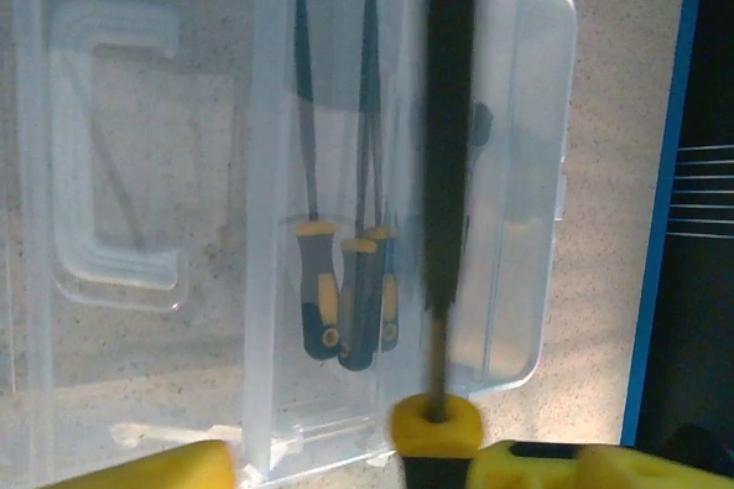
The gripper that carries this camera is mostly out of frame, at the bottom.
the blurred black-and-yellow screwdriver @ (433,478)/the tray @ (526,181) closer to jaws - the blurred black-and-yellow screwdriver
